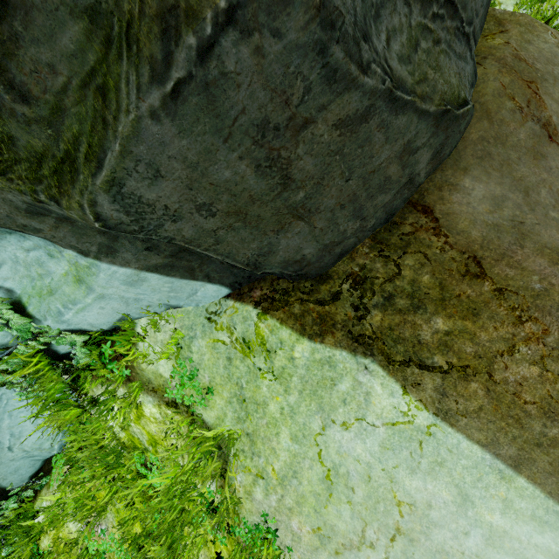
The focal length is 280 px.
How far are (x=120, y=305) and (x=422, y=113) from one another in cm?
326

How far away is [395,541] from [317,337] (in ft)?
6.50

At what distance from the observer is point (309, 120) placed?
1.61 metres

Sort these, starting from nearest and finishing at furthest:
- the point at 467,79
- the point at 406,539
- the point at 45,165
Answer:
the point at 45,165 < the point at 467,79 < the point at 406,539

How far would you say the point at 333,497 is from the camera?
2.78 metres

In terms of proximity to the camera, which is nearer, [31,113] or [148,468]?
[31,113]

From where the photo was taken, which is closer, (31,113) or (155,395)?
(31,113)

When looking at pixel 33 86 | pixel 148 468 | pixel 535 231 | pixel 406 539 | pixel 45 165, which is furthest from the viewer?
pixel 148 468

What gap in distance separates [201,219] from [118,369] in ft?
8.22

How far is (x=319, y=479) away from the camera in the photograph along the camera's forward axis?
2.83 metres

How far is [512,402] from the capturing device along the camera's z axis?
8.28 feet

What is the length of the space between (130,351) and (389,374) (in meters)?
2.74

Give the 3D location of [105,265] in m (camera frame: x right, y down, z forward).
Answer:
(-1.58, -0.13, 2.53)

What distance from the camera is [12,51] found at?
4.23ft

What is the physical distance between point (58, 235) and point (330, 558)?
391 centimetres

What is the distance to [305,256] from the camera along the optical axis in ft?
8.63

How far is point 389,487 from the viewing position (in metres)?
2.62

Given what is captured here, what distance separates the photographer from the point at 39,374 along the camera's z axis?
2.98m

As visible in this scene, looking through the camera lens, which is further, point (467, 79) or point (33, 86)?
point (467, 79)

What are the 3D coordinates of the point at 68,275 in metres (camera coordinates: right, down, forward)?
(-2.09, -0.04, 2.76)

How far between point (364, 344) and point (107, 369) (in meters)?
3.07

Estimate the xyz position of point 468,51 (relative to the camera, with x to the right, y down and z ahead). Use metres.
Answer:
(1.56, -1.88, 2.30)

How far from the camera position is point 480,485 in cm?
244
